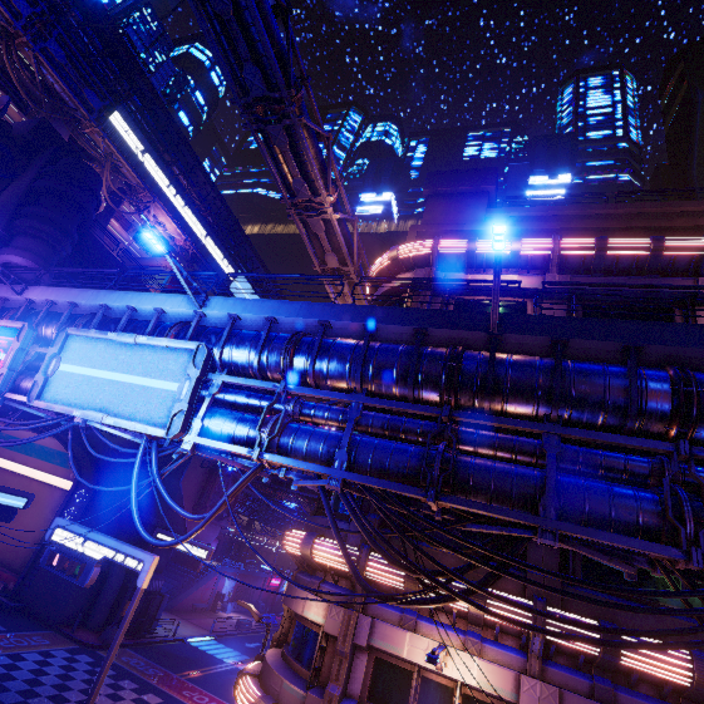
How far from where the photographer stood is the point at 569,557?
39.7 ft

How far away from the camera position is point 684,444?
8933 mm

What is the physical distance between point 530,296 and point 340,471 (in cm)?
1164

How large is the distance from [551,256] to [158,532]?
3123 centimetres

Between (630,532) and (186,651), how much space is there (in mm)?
34306

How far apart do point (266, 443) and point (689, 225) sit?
802 inches

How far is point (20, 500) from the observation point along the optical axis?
864 inches

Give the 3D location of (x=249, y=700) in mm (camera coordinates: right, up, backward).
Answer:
(-3178, -10683, -12317)

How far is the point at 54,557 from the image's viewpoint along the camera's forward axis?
14.8 meters

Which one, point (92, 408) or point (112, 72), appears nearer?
point (92, 408)

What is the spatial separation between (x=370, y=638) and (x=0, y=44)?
173 feet

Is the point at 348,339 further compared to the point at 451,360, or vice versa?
the point at 348,339

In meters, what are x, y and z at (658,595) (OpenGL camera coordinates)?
(6.07, -4.84, -8.28)

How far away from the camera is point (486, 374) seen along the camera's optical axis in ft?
34.5

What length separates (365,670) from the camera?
12.2m

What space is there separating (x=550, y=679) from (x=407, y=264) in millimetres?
16019

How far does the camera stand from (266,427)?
1210cm

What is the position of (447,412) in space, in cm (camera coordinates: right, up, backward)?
(248, -157, -1064)

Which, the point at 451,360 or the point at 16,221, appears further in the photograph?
the point at 16,221

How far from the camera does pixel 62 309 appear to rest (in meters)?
18.1

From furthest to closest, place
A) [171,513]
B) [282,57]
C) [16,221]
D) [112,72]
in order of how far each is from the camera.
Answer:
[112,72] > [171,513] > [16,221] > [282,57]

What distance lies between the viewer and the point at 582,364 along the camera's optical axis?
10.1 metres

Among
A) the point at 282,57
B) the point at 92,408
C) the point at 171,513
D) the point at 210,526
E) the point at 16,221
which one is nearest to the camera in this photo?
the point at 92,408
